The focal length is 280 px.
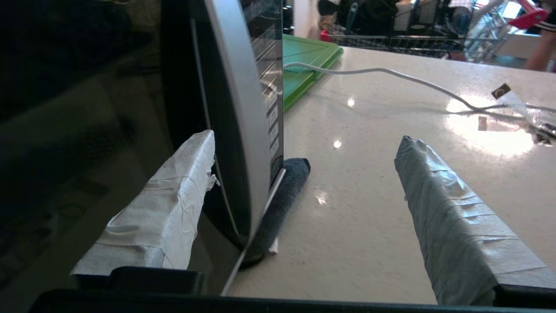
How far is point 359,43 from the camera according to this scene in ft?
4.051

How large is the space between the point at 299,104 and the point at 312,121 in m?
0.065

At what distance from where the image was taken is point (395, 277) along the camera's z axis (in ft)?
0.934

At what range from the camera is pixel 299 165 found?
39.3cm

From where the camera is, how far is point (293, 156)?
1.452 ft

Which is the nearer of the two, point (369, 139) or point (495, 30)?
point (369, 139)

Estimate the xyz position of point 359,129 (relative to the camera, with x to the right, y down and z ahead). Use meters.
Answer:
(0.145, -0.049, 0.497)

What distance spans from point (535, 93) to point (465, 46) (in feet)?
2.023

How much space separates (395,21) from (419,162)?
4.076 feet

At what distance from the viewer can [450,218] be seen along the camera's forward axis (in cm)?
8.7

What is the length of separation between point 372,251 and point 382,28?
1.117 m

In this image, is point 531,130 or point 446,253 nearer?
point 446,253

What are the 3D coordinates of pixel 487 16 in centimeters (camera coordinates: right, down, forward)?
(82.6, -55.5, 108.6)

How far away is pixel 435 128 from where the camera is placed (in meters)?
0.492

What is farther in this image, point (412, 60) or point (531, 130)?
point (412, 60)

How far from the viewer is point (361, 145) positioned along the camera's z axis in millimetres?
460

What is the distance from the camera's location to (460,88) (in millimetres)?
596
